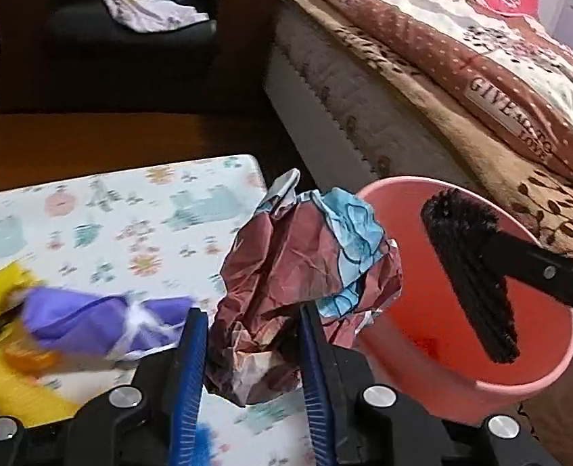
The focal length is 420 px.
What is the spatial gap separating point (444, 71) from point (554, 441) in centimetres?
61.1

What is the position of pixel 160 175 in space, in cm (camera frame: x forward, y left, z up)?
(33.4, 10.5, 4.7)

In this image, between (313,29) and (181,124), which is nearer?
(313,29)

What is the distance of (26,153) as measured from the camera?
1056mm

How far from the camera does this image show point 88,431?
6.2 cm

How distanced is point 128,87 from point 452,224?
1.266 meters

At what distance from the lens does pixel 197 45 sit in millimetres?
1162

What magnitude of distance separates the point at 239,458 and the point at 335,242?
0.470 feet

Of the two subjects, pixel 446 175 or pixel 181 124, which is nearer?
pixel 446 175

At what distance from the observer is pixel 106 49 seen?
108.2cm

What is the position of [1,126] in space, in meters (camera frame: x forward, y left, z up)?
(1.110, 0.937, 0.345)

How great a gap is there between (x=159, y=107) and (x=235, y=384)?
1343mm

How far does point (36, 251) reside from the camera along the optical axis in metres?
0.259

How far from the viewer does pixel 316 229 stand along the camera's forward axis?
13.2 centimetres

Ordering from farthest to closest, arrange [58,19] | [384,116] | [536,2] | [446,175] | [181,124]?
[536,2], [181,124], [58,19], [384,116], [446,175]

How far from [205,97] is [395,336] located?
1.254 m

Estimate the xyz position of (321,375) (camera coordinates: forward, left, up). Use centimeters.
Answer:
(8.9, -0.8, -3.2)

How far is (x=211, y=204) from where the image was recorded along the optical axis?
33.8cm

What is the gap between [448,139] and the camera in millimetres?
603

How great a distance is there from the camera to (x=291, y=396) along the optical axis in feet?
0.774

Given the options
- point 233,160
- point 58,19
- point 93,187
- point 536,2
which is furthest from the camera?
point 536,2

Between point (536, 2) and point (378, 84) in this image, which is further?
point (536, 2)

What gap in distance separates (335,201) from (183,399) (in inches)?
3.28
